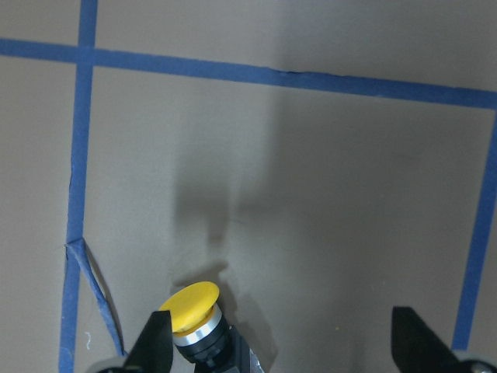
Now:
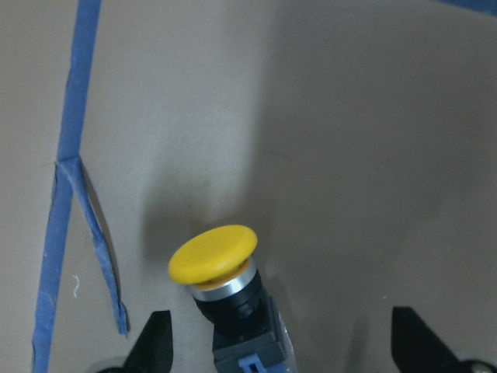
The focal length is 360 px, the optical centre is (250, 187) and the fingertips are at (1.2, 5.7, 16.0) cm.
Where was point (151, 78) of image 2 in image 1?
[133, 174]
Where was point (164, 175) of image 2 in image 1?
[148, 246]
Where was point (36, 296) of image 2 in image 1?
[58, 351]
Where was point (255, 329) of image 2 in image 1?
[223, 365]
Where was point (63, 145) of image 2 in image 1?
[70, 231]
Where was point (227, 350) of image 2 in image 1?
out of view
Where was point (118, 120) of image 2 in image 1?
[110, 208]
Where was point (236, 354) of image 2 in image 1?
out of view
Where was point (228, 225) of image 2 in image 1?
[198, 282]
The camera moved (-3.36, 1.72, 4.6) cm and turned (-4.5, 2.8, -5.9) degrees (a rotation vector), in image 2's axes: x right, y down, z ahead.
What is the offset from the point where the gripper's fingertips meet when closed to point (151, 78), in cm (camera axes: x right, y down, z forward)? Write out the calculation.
Same point in image 1: (133, 174)
Lens distortion: small
Corrected for the turn = (133, 174) rotated by (4.5, -2.8, 5.9) degrees = (116, 132)
Parallax in y = 132 - 78 = 54 px
Pixels from centre = 132 - 187 = -55 px
Depth = (focal length · move down - pixels from centre · move ahead) / parallax = (360 · 1.72 - (-55) · 4.6) / 54 = (619.2 - (-253)) / 54 = 872.2 / 54 = 16.2 cm
Right of the camera = (x - centre x) · depth / focal length = (151 - 250) · 16.2 / 360 = -4.5 cm
Down from the camera = (y - centre y) · depth / focal length = (78 - 187) · 16.2 / 360 = -4.9 cm
From the fingertips = (right, down, depth) - fingertips = (-4.5, -4.9, 16.2) - (1.2, 5.7, 16.0) = (-5.7, -10.6, 0.2) cm
Would the fingertips close on that exact spot? no
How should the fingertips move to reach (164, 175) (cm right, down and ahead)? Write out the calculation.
Same point in image 1: (148, 246)
Lens distortion: small
Corrected for the turn = (148, 246) rotated by (4.5, -2.8, 5.9) degrees = (126, 206)
Parallax in x = 126 - 164 = -38 px
Pixels from centre = 126 - 250 = -124 px
Depth = (focal length · move right - pixels from centre · move ahead) / parallax = (360 · (-3.36) - (-124) · 4.6) / (-38) = (-1209.6 - (-570.4)) / (-38) = -639.2 / (-38) = 16.8 cm
Right of the camera = (x - centre x) · depth / focal length = (164 - 250) · 16.8 / 360 = -4.0 cm
Down from the camera = (y - centre y) · depth / focal length = (175 - 187) · 16.8 / 360 = -0.6 cm
From the fingertips = (right, down, depth) - fingertips = (-4.0, -0.6, 16.8) - (1.2, 5.7, 16.0) = (-5.2, -6.3, 0.8) cm
Would the fingertips close on that exact spot? no
